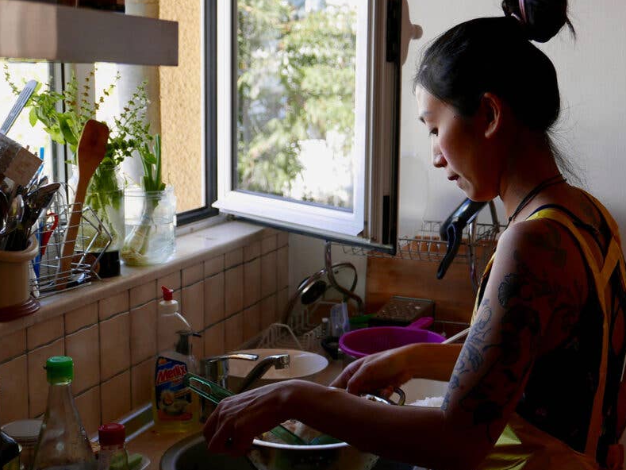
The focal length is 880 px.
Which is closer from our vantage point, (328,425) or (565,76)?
(328,425)

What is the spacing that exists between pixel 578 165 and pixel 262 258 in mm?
835

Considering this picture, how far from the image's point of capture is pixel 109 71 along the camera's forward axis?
204cm

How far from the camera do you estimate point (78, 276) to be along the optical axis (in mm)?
1567

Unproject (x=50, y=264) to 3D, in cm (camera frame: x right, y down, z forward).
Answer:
(-46, 5, 155)

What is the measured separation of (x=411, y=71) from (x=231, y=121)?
1.68ft

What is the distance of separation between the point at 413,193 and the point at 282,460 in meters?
1.22

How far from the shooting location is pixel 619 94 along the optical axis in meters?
2.15

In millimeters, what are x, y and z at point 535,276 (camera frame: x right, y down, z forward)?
(275, 51, 1076)

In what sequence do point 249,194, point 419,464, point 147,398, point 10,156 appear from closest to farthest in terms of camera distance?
point 419,464 → point 10,156 → point 147,398 → point 249,194

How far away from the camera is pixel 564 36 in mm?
2161

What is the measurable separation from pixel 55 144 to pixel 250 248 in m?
0.57

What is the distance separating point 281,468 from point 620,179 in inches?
50.6

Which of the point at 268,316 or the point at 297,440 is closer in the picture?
the point at 297,440

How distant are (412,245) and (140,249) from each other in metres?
0.83

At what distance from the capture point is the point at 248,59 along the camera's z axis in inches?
84.8

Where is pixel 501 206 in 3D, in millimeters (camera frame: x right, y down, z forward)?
(495, -76, 2292)

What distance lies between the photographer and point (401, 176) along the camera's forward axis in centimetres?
243

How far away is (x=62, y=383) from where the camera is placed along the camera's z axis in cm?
108

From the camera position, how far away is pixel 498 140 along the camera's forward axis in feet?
4.06

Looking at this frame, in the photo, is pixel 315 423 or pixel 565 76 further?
pixel 565 76

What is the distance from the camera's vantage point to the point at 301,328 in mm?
2306

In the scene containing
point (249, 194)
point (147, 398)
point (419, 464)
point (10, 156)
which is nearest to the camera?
point (419, 464)
